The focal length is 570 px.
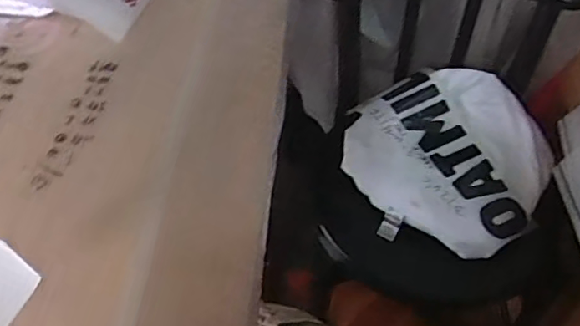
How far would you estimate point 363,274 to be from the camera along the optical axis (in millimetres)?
840

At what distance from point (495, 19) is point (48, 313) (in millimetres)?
791

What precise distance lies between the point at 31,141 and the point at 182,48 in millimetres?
160

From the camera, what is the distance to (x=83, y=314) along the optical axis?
359mm

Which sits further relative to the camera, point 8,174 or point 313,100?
point 313,100

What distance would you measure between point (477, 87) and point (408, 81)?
0.11 m

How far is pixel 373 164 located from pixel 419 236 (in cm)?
12.7

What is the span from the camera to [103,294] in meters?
0.37

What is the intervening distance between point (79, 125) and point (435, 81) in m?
0.61

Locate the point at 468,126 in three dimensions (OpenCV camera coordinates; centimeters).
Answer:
(28.2, -5.7, 89.4)

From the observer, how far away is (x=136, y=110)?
488 mm

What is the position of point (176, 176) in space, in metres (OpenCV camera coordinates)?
(-0.089, 0.011, 0.447)

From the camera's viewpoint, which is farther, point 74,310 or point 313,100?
point 313,100

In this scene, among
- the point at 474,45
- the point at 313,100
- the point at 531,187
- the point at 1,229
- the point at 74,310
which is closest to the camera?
the point at 74,310

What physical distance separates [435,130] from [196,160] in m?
0.53

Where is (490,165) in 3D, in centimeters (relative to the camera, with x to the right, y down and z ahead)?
(30.6, 0.3, 86.5)

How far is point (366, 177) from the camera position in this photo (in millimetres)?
861

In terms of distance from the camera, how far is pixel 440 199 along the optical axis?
0.81 m

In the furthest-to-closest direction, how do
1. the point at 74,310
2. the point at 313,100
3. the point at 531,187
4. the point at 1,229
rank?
the point at 313,100 > the point at 531,187 > the point at 1,229 > the point at 74,310

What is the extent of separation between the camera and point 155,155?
46.1 centimetres

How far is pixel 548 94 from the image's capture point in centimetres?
97.8

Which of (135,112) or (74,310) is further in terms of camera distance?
(135,112)

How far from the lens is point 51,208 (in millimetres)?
423
